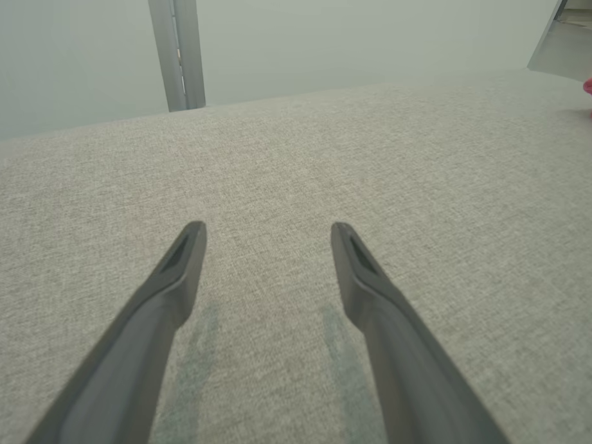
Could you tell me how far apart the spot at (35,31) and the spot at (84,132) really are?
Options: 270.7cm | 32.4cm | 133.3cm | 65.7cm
32.4cm
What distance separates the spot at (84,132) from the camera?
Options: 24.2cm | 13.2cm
24.2cm
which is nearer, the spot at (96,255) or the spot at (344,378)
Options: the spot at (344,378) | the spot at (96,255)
the spot at (344,378)
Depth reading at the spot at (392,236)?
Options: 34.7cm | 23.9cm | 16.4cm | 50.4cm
16.4cm
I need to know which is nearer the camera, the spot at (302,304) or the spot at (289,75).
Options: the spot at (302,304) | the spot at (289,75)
the spot at (302,304)
